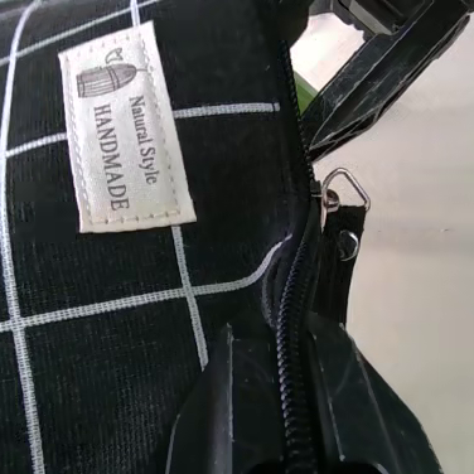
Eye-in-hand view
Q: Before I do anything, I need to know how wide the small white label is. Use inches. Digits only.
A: 1.0
